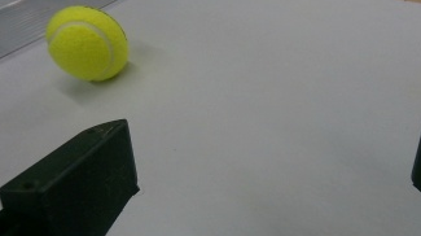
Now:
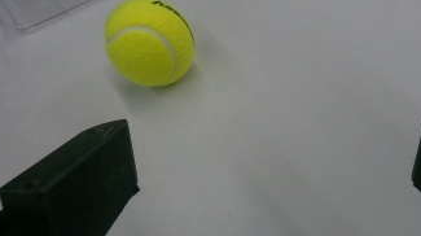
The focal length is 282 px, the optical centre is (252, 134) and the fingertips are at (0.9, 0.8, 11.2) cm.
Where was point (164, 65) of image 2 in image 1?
[101, 52]
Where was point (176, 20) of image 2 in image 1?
[106, 17]
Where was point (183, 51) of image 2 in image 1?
[116, 40]
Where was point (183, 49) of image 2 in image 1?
[116, 39]
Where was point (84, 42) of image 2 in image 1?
[31, 69]
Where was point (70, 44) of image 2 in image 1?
[18, 73]
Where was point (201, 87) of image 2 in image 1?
[141, 81]
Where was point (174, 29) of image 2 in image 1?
[105, 22]
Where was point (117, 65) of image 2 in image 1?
[59, 60]
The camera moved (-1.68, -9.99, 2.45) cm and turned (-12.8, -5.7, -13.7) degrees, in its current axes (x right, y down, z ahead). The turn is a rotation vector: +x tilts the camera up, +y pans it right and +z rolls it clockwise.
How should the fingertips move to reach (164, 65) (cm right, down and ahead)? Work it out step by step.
Match in image 1: (101, 52)
Lens distortion: small
With the camera's turn undone = (101, 52) rotated by (12.8, 5.7, 13.7) degrees = (154, -50)
Shift in y = -50 - 65 = -115 px
Pixels from centre = -50 - 134 = -184 px
Depth = (focal length * move down - pixels from centre * move ahead) / shift = (282 * (-9.99) - (-184) * 2.45) / (-115) = (-2817.18 - (-450.8)) / (-115) = -2366.38 / (-115) = 20.6 cm
Right of the camera = (x - centre x) * depth / focal length = (164 - 252) * 20.6 / 282 = -6.4 cm
Down from the camera = (y - centre y) * depth / focal length = (65 - 134) * 20.6 / 282 = -5.0 cm
From the fingertips = (right, down, depth) - fingertips = (-6.4, -5.0, 20.6) - (0.9, 0.8, 11.2) = (-7.3, -5.8, 9.4) cm
Between the fingers? no
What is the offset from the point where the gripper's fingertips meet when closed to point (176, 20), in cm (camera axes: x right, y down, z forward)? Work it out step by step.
Match in image 1: (106, 17)
Lens distortion: small
With the camera's turn undone = (106, 17) rotated by (12.8, 5.7, 13.7) degrees = (164, -91)
Shift in y = -91 - 20 = -111 px
Pixels from centre = -91 - 134 = -225 px
Depth = (focal length * move down - pixels from centre * move ahead) / shift = (282 * (-9.99) - (-225) * 2.45) / (-111) = (-2817.18 - (-551.25)) / (-111) = -2265.93 / (-111) = 20.4 cm
Right of the camera = (x - centre x) * depth / focal length = (176 - 252) * 20.4 / 282 = -5.5 cm
Down from the camera = (y - centre y) * depth / focal length = (20 - 134) * 20.4 / 282 = -8.2 cm
From the fingertips = (right, down, depth) - fingertips = (-5.5, -8.2, 20.4) - (0.9, 0.8, 11.2) = (-6.4, -9.0, 9.2) cm
Between the fingers? no
